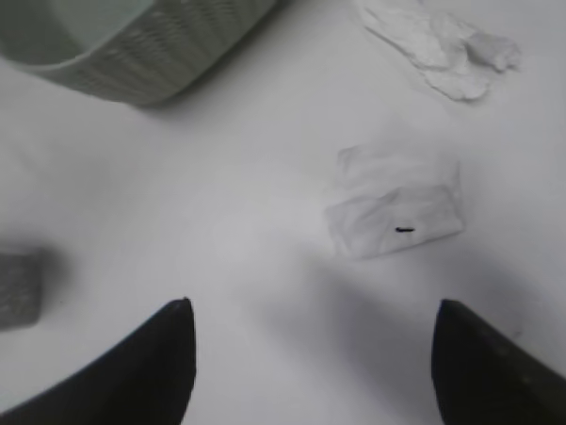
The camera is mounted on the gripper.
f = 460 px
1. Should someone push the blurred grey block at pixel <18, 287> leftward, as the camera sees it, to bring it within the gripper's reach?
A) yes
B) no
B) no
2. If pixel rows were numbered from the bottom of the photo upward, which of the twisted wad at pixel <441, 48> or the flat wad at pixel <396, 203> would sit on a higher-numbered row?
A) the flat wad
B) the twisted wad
B) the twisted wad
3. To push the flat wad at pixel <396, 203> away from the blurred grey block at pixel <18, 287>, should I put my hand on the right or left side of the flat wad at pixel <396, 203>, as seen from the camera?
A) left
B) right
A) left
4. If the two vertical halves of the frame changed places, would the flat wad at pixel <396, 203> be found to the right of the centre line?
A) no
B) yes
A) no
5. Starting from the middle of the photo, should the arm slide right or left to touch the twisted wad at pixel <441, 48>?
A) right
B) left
A) right
